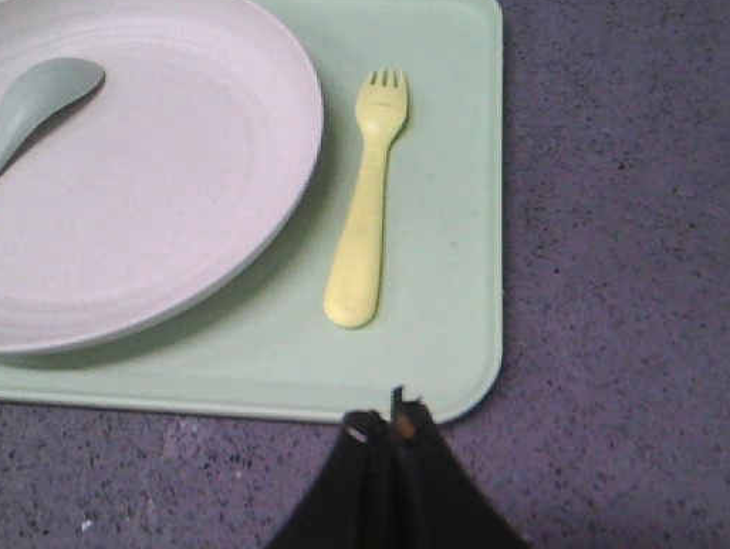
### how far behind the surface at <497, 222>, depth-wise, is the surface at <185, 124>?
2.0 inches

### the depth at the surface at <324, 7>?
16.0 inches

### The surface at <369, 113> is how far from the surface at <497, 222>?
3.6 inches

